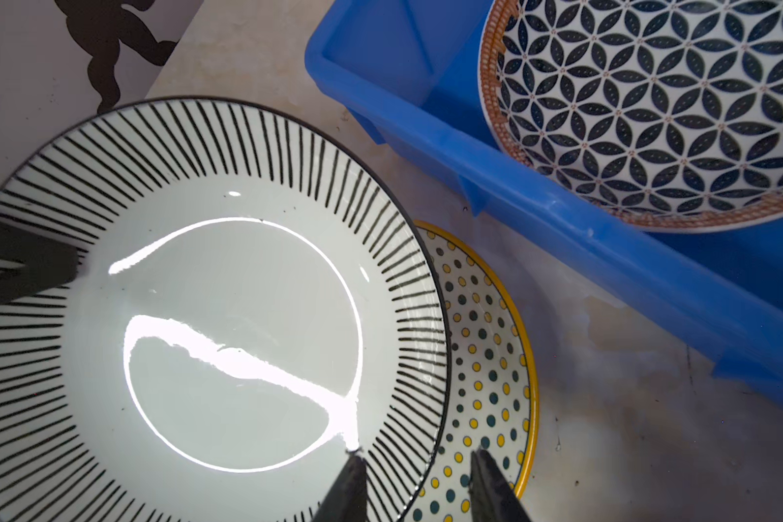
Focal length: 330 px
1. Answer farther or closer: relative to the camera, which way must the black-white geometric plate at pixel 172,392 move to reach the blue bin at pixel 710,293?
closer
2. To be placed on the blue bin at pixel 710,293, does the black-white geometric plate at pixel 172,392 have to go down or up in the frame?
up
3. So, are my fingers currently left of the blue bin at pixel 710,293? Yes or no?
yes
